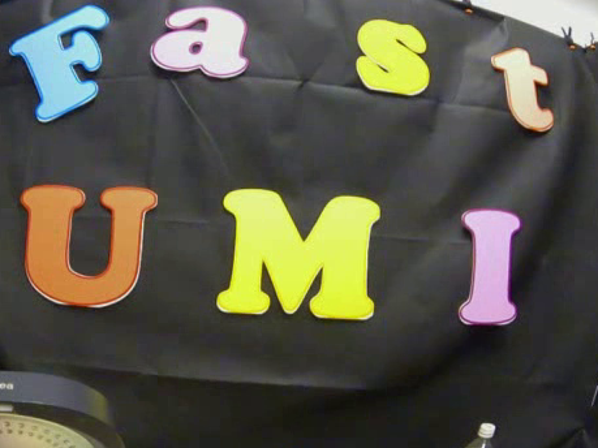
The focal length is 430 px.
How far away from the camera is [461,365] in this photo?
0.85 meters

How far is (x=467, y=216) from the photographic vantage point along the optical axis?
905mm

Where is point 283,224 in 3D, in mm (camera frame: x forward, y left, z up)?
(867, 32, -1)

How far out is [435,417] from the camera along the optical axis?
83.0cm

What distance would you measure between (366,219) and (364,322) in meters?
0.24

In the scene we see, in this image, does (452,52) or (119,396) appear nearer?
(119,396)

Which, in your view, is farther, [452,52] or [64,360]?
[452,52]

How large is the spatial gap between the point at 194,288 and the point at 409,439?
63.4 centimetres

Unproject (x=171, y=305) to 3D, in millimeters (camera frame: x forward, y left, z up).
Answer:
(808, 260, -189)

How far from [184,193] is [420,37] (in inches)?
29.15

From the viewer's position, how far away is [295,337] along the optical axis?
0.84m

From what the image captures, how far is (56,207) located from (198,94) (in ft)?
1.39

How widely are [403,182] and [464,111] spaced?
0.28 metres

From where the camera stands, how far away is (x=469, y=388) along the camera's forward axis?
33.04 inches

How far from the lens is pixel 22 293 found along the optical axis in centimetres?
74.3

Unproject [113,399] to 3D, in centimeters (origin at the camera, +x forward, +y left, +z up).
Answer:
(74.3, 38.2, -42.1)

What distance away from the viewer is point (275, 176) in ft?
2.88

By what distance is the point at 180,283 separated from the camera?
32.27 inches

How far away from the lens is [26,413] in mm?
227

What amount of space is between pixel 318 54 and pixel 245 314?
68.4cm
